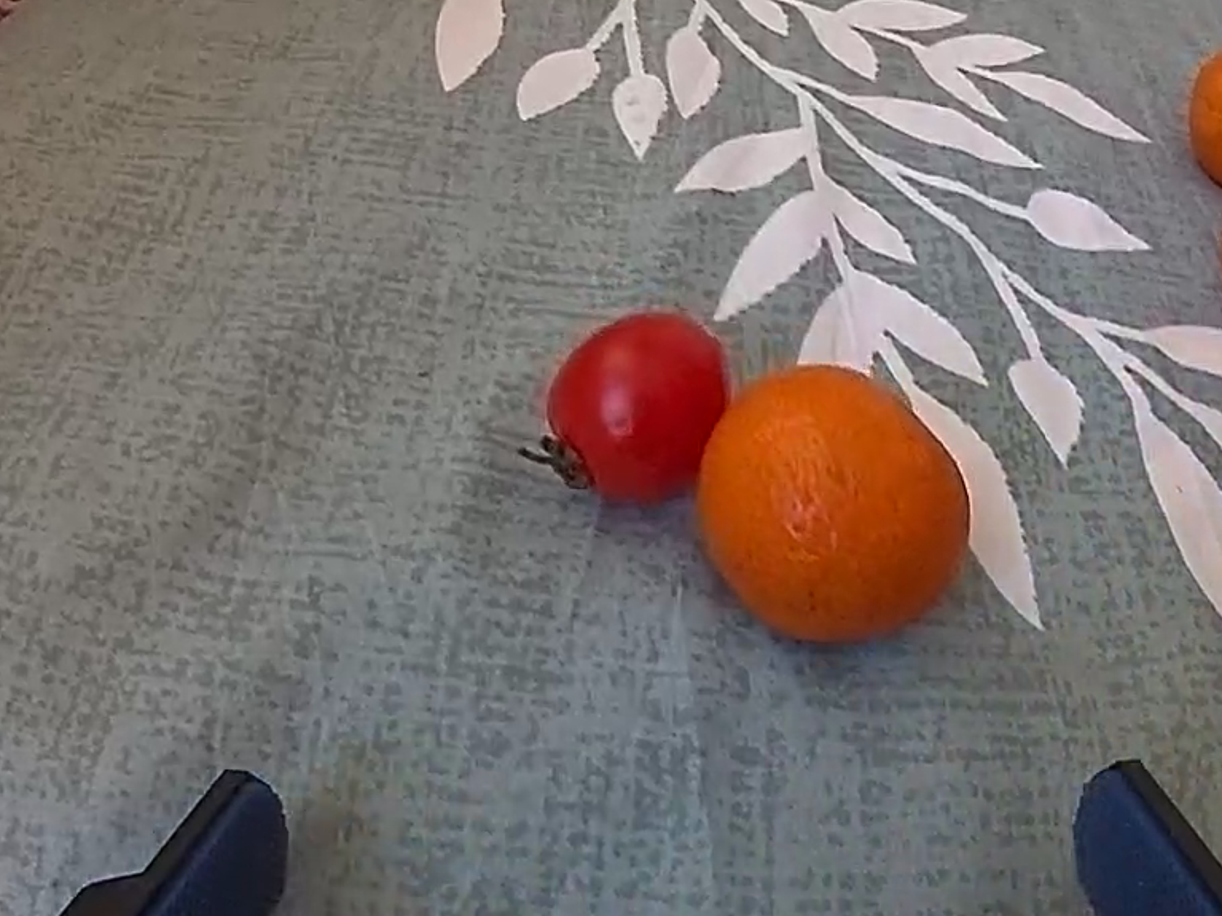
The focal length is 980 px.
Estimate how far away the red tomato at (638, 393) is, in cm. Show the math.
True size: about 2.8 cm
Endpoints: (596, 490), (674, 313)
Size in pixels = sqrt((674 - 596)^2 + (490 - 313)^2) = 193 px
Distance = focal length * true size / size in pixels = 980 * 2.8 / 193 = 14.2 cm
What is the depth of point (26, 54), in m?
0.19
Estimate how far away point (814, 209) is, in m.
0.19
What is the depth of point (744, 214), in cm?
19.1
